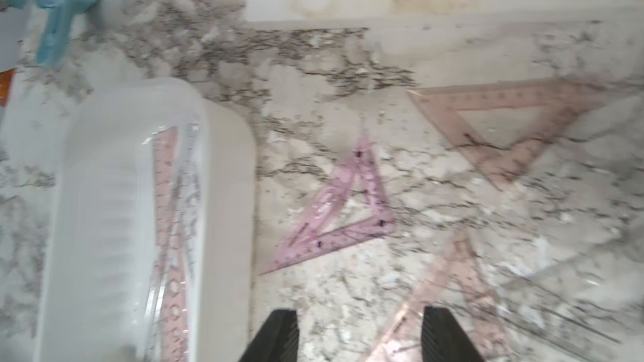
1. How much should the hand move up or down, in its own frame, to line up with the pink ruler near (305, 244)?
9.1 cm down
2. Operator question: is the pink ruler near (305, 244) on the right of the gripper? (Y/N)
N
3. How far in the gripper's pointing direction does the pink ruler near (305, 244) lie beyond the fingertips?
approx. 13.0 cm
